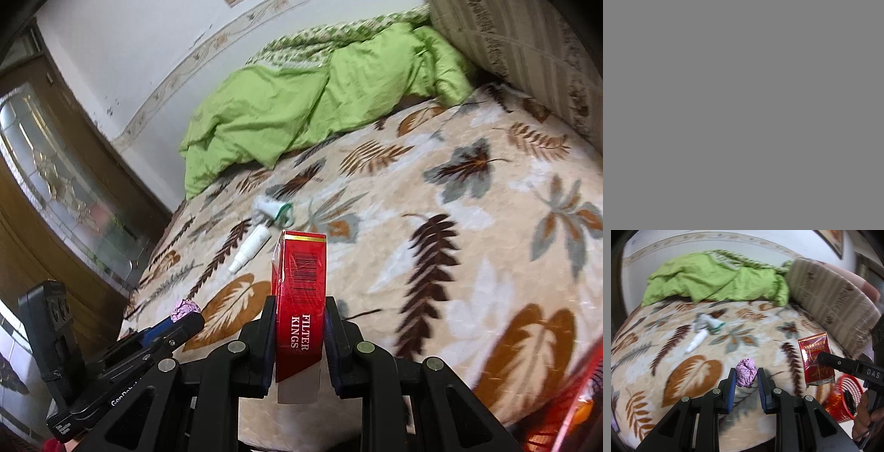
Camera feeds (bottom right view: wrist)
The distance between the lens and the crumpled purple wrapper at (x=746, y=375) is 11 cm.
The spot at (x=809, y=273) appears at a camera distance of 49 cm.
Along the camera's viewing axis, the spot at (x=769, y=382) is 9 cm out.
The camera sees the spot at (x=660, y=348) at a depth of 24 cm.
In camera coordinates, the spot at (x=820, y=379) has a depth of 13 cm.
The spot at (x=667, y=370) is at a depth of 20 cm.
